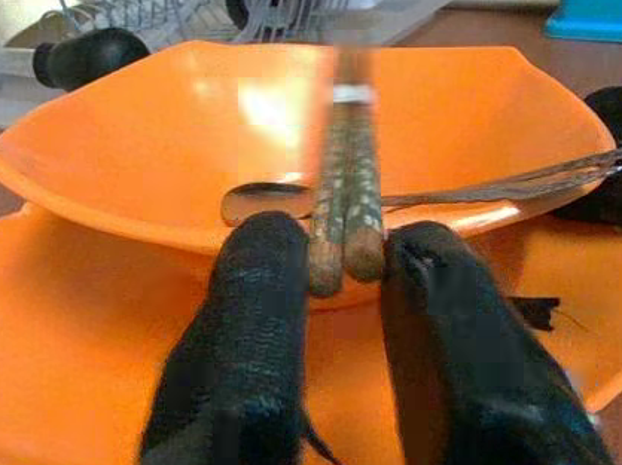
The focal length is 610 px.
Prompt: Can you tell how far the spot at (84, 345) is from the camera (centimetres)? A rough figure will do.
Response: 18 centimetres

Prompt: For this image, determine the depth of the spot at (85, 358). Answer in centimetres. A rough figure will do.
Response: 17 centimetres

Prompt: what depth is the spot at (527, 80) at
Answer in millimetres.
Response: 222 millimetres

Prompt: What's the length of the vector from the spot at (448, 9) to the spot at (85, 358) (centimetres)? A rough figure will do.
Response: 57 centimetres

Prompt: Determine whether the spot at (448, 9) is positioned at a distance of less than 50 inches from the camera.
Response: Yes

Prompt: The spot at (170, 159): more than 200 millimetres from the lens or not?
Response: Yes

